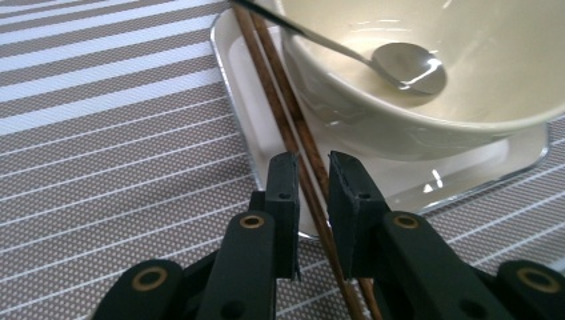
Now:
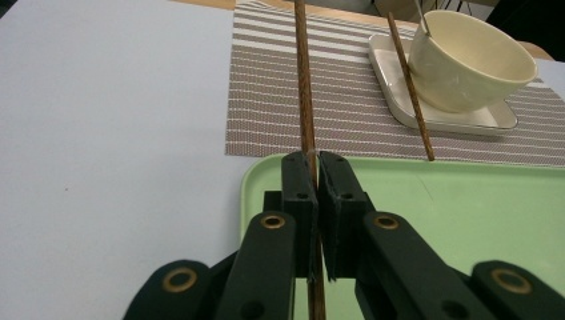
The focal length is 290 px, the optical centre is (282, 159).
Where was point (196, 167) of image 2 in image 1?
out of view
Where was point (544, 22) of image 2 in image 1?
out of view
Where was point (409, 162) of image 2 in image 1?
out of view
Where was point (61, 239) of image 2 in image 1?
out of view
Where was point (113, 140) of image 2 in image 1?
out of view
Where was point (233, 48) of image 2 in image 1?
out of view
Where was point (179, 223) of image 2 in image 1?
out of view
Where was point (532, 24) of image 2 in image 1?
out of view
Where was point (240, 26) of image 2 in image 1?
out of view
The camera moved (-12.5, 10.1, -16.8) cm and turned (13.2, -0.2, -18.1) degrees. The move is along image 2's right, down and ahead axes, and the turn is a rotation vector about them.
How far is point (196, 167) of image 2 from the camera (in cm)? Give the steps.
Same point in image 1: out of view, so can't triangulate
Depth by eye ~ 21.3 cm
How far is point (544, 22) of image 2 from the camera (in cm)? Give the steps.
Same point in image 1: out of view, so can't triangulate
Depth by eye ~ 107.5 cm
